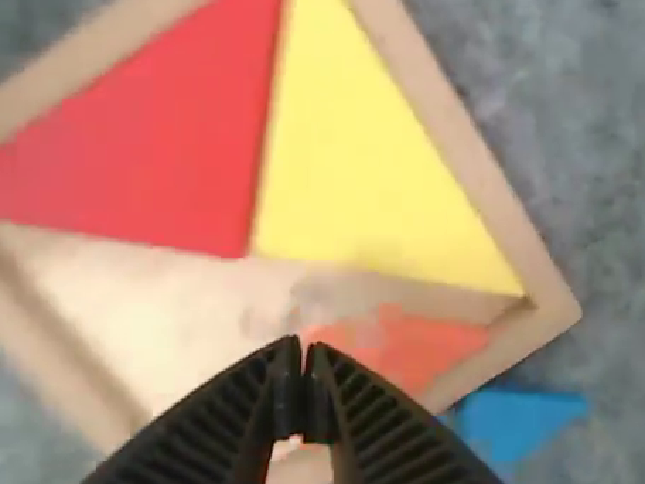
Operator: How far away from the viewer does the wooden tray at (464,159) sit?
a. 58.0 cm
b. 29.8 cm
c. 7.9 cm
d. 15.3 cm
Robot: d
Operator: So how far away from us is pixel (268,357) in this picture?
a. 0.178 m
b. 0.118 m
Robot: b
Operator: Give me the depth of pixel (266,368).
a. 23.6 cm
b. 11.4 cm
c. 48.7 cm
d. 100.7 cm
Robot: b
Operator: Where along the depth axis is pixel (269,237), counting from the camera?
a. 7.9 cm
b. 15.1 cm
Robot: b
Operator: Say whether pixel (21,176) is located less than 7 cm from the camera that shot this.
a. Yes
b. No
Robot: b
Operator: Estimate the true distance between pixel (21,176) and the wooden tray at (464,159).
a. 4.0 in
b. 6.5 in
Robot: a
